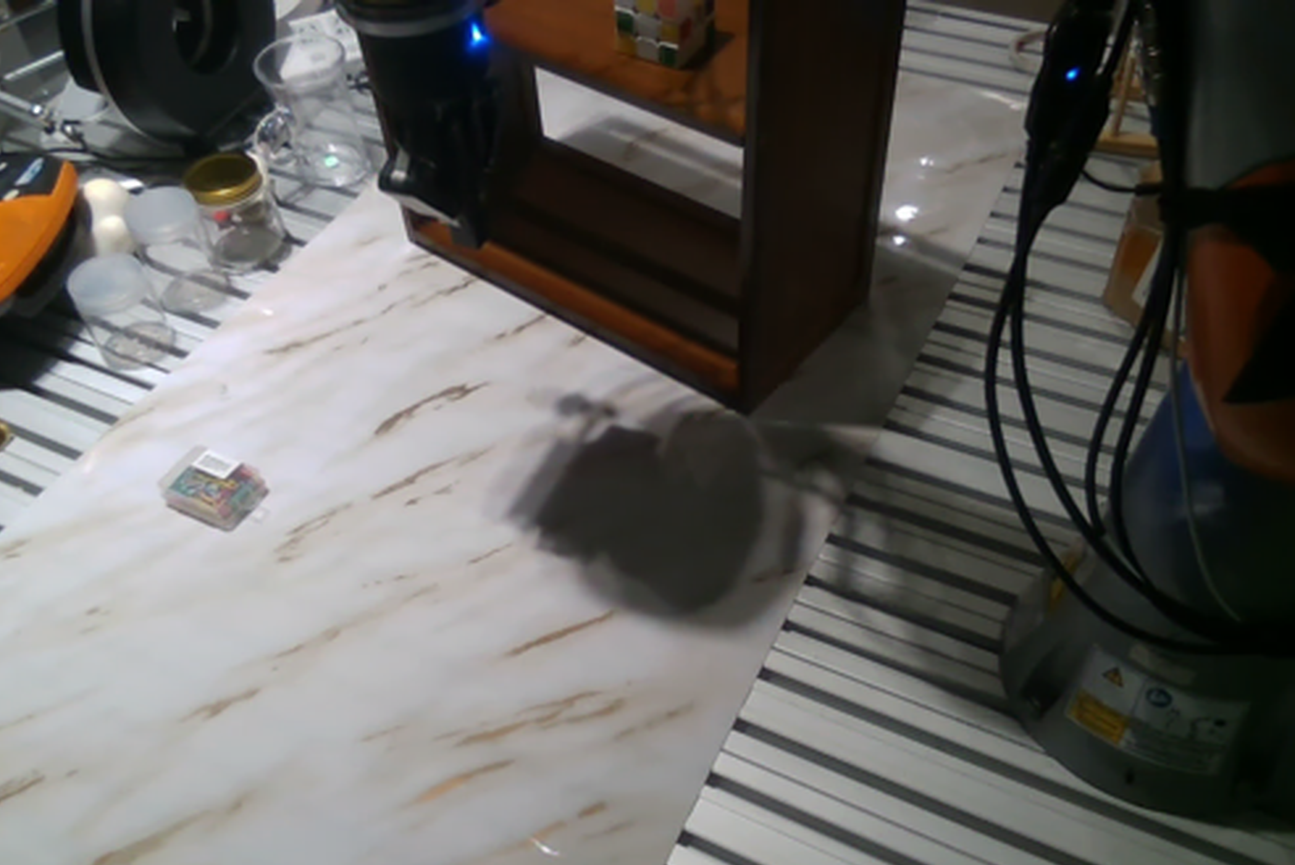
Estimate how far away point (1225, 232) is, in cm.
49.3
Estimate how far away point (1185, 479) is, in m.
0.675
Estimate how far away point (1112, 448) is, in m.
0.723
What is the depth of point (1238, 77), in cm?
47.1
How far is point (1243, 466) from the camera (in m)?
0.527
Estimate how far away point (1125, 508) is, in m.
0.696
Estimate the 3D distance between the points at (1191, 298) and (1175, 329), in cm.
2.1
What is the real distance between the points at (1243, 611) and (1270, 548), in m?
0.037
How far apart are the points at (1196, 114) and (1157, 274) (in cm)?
7.8
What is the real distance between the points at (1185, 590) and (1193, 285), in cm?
22.2
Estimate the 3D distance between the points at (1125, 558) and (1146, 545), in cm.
1.5
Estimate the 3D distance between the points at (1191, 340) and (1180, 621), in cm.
21.8
